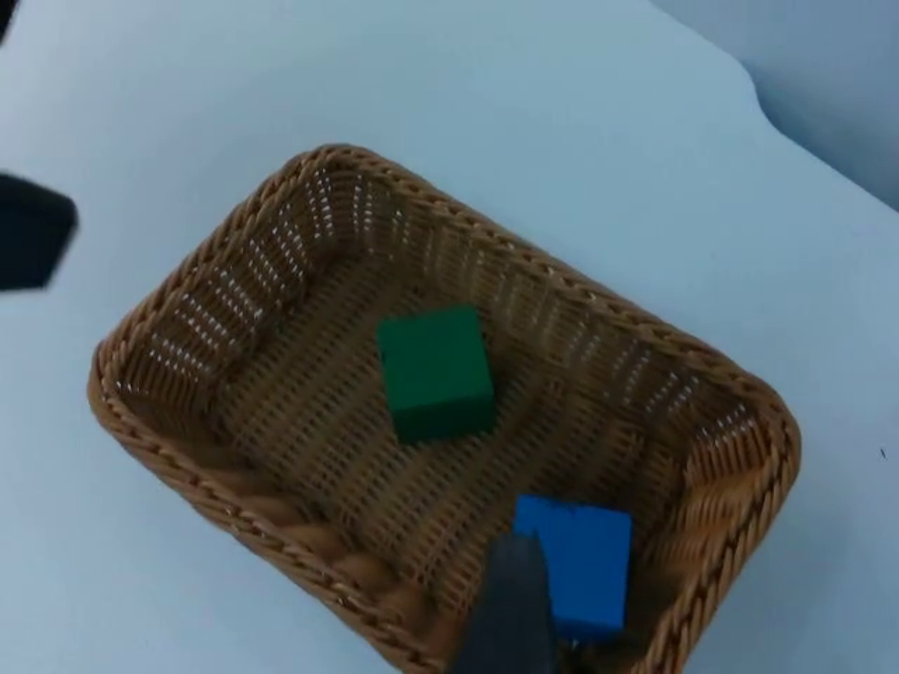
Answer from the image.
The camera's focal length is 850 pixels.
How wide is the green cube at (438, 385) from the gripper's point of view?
4.9 cm
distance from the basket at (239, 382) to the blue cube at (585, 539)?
20.3 cm
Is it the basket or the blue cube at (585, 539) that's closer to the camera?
the blue cube
